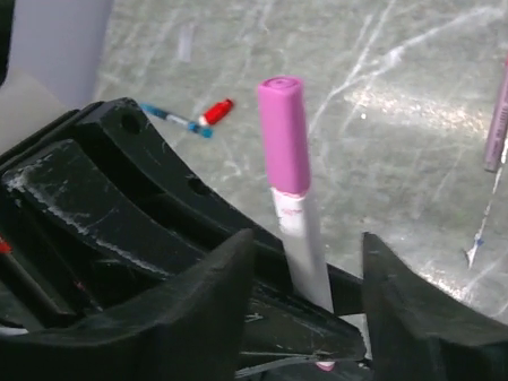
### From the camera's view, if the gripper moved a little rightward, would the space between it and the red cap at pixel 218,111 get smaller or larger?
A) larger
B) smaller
A) larger

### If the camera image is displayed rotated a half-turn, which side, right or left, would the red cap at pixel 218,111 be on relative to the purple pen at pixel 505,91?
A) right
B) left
A) right

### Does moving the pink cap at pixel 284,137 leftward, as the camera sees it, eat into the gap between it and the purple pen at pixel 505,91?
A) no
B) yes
A) no

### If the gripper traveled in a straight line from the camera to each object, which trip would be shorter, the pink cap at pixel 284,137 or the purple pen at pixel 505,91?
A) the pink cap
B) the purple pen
A) the pink cap

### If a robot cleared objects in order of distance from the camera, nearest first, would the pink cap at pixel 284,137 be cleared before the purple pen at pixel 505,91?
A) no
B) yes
B) yes

